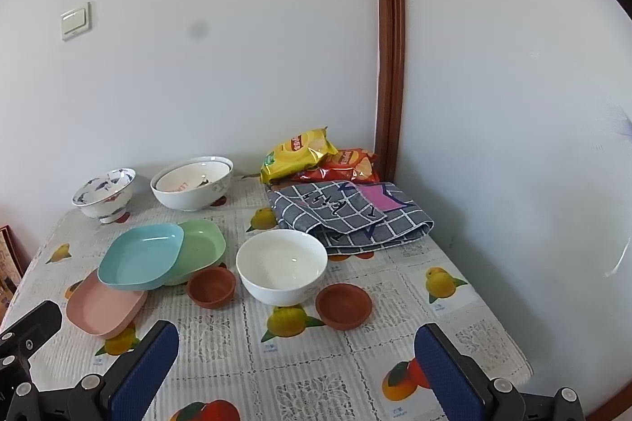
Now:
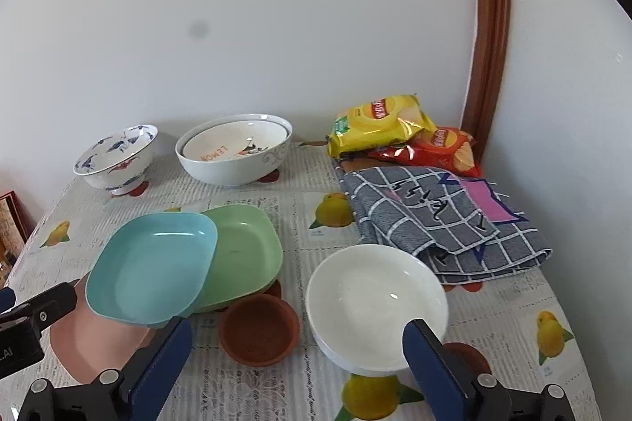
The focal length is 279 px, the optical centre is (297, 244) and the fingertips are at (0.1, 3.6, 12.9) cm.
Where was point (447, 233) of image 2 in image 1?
[341, 221]
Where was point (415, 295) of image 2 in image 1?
[307, 256]
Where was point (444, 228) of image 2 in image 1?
[340, 218]
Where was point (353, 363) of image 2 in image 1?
[269, 297]
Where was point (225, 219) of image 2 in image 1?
[188, 230]
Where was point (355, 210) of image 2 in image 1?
[276, 217]
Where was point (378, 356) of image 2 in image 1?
[283, 291]
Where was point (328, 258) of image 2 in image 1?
[249, 240]
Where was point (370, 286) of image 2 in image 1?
[280, 256]
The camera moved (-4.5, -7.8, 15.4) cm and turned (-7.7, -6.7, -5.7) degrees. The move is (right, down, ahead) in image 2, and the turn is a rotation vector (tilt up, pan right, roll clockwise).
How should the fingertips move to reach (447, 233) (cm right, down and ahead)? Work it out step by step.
In image 1: (341, 221)
Lens distortion: too large to triangulate
Depth ≈ 30.8 cm
Right of the camera ≈ 18.4 cm
Down from the camera ≈ -1.5 cm
Offset = (right, down, depth) - fingertips = (18.4, -1.5, 30.8) - (0.1, 3.6, 12.9) = (18.3, -5.1, 17.9) cm
Between the fingers? no
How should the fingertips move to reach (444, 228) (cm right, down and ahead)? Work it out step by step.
In image 1: (340, 218)
Lens distortion: too large to triangulate
Depth ≈ 31.4 cm
Right of the camera ≈ 18.4 cm
Down from the camera ≈ -2.1 cm
Offset = (right, down, depth) - fingertips = (18.4, -2.1, 31.4) - (0.1, 3.6, 12.9) = (18.3, -5.7, 18.5) cm
Between the fingers? no
